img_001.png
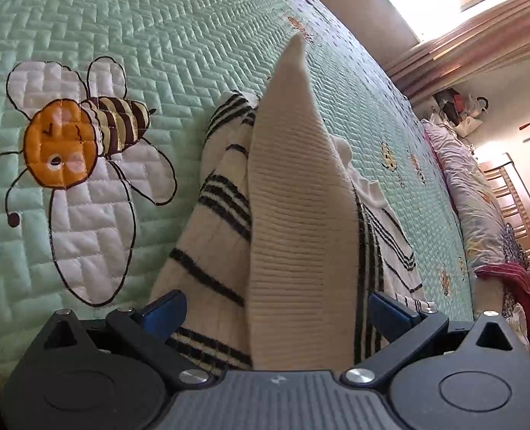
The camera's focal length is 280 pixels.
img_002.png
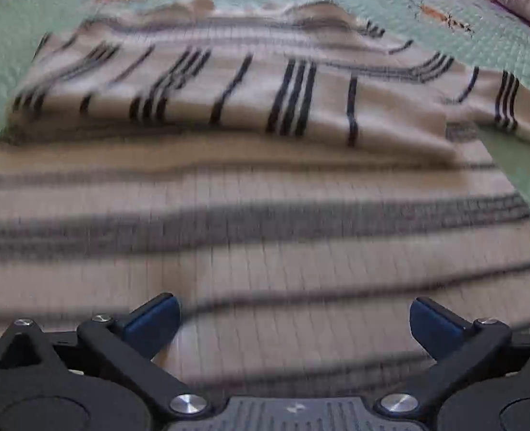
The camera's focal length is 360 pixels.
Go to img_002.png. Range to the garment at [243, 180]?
I'd estimate 0.207 meters.
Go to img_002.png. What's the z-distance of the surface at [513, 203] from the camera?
About 0.215 meters from the camera.
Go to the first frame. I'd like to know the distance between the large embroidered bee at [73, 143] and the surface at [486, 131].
Approximately 2.815 meters.
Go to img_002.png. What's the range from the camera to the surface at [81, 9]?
I'd estimate 0.441 meters.
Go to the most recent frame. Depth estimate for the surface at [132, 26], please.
The surface at [132, 26] sits about 0.350 meters away.
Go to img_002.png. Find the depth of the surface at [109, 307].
The surface at [109, 307] sits about 0.149 meters away.
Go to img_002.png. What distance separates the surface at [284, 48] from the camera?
Maybe 0.332 meters.
